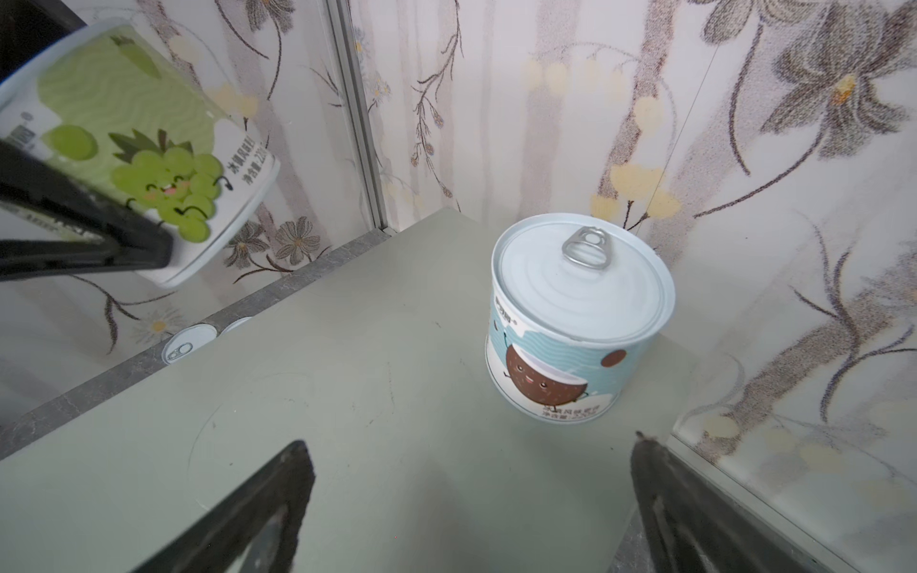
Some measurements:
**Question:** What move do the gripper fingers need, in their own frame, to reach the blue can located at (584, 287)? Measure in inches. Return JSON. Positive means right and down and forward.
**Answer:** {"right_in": 1.9, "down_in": -0.9, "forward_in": 2.3}

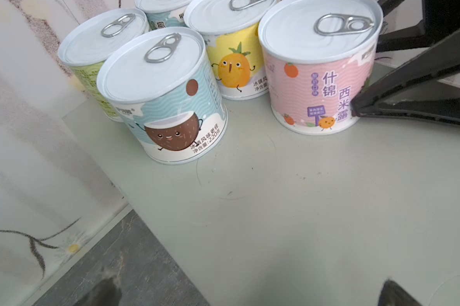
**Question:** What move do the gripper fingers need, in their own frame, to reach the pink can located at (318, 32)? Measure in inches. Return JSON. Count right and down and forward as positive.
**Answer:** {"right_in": 1.7, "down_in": -2.8, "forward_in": 4.1}

